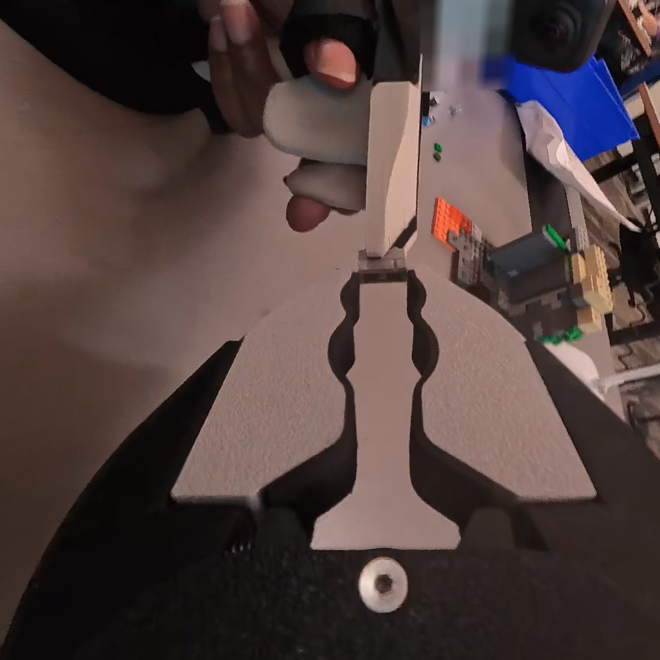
Question: Which is at less depth: the spot at pixel (420, 222) or the spot at pixel (397, 358)?
Answer: Pretty sure it's the spot at pixel (397, 358).

Question: Which is at less depth: the spot at pixel (413, 226) or the spot at pixel (133, 24)?
Answer: Pretty sure it's the spot at pixel (413, 226).

Question: Which is at less depth: the spot at pixel (109, 65) or the spot at pixel (293, 136)?
Answer: Pretty sure it's the spot at pixel (293, 136).

Question: How far is the spot at pixel (559, 446) from me, looking through this camera? A rough figure will do.
Answer: Its depth is about 3 inches.

Question: How distant is the spot at pixel (109, 65) from the spot at pixel (397, 358)? A rough figure will do.
Answer: Best guess: 9 inches.

